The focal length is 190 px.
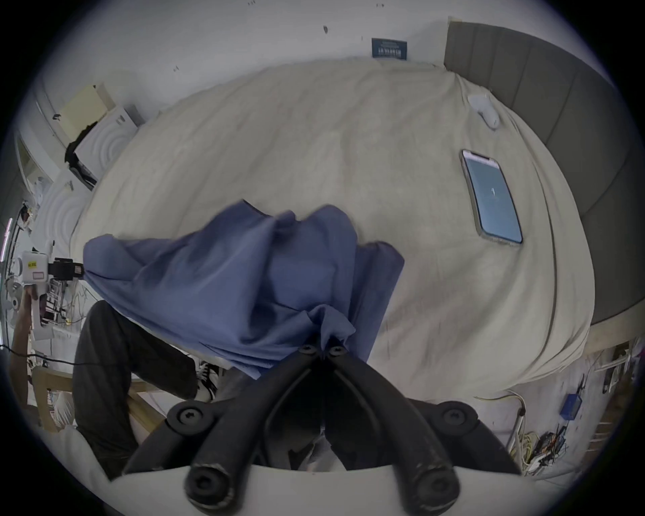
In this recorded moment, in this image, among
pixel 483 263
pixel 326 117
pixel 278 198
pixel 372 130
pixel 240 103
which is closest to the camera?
pixel 483 263

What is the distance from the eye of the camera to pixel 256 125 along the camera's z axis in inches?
11.21

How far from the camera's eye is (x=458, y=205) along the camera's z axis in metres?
0.171

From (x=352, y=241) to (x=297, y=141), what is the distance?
0.611 feet

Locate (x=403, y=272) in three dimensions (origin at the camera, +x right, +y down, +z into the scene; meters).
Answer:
(0.069, 0.012, 0.155)

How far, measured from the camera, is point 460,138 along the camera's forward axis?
208mm

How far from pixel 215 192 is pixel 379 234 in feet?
0.724

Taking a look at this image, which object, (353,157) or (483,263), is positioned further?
(353,157)

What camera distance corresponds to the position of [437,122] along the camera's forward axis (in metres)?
0.228

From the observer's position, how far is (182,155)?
0.984 ft

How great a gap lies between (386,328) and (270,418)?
116 mm

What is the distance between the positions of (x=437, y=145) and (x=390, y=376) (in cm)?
28.7

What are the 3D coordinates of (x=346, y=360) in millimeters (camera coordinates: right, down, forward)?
(11, 49, 82)

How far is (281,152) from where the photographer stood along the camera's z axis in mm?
237

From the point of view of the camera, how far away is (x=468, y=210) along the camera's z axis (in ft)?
0.547

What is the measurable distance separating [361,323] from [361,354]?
1.00 inches

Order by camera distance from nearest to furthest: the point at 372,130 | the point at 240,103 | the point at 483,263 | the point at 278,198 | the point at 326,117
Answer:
the point at 483,263 < the point at 278,198 < the point at 372,130 < the point at 326,117 < the point at 240,103

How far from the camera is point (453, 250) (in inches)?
6.08

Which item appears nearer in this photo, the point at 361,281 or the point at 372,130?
the point at 361,281

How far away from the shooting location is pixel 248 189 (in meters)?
0.219

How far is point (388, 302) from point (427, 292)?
0.037 metres

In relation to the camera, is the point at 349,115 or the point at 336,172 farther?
the point at 349,115

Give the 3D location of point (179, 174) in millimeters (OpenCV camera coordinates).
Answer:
(-268, -156, 270)
